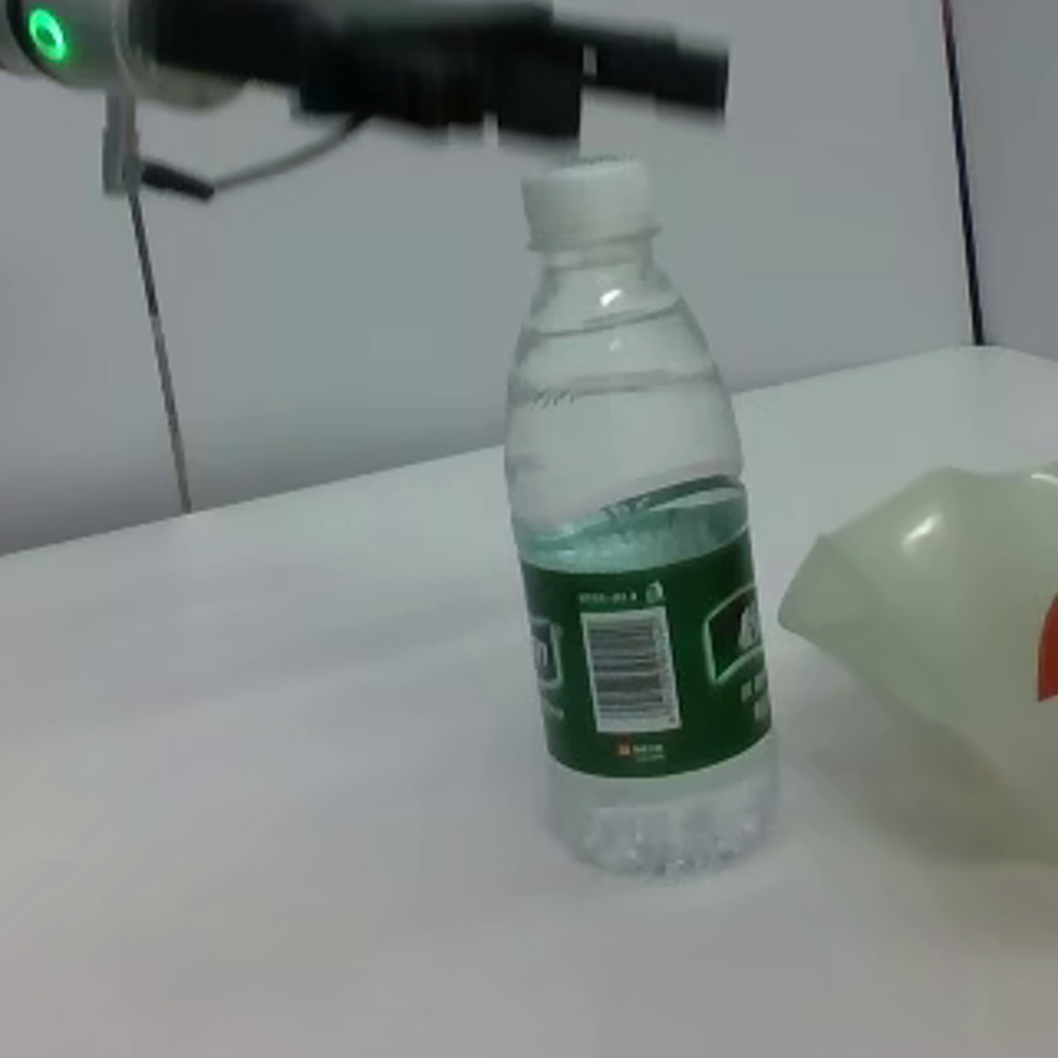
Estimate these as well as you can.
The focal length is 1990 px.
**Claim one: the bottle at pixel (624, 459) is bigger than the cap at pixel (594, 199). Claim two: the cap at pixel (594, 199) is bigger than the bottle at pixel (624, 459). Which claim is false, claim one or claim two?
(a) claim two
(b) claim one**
(a) claim two

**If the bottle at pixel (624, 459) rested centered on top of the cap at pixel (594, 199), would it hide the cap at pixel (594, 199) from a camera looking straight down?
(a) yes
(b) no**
(a) yes

